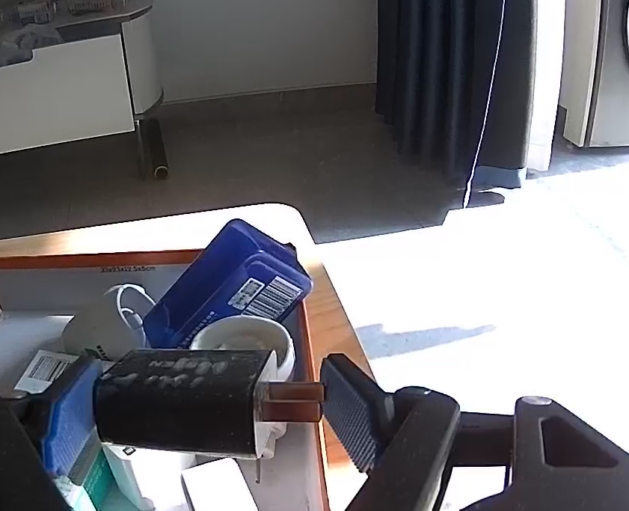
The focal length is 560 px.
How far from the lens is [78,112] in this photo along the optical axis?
1.12 metres

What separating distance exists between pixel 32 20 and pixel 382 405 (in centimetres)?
133.9

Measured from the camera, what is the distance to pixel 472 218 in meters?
1.22

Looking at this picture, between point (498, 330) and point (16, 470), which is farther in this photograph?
point (498, 330)

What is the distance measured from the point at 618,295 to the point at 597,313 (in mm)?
91

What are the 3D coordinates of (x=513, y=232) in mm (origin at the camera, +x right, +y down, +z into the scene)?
(442, -47, 1182)

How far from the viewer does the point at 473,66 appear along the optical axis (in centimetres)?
117.8

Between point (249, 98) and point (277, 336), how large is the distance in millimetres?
1475

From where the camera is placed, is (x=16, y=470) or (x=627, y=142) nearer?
(x=16, y=470)

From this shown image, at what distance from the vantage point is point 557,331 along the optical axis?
0.93 meters

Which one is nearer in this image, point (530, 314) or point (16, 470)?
point (16, 470)

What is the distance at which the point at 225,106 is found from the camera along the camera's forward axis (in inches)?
64.70

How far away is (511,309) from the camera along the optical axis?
0.97 meters

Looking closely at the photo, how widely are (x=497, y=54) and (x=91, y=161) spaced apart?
1.09 m

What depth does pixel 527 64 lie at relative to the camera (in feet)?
3.70

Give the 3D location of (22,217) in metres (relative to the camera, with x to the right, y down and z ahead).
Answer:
(-0.705, -0.091, 1.223)

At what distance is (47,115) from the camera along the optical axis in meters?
1.10
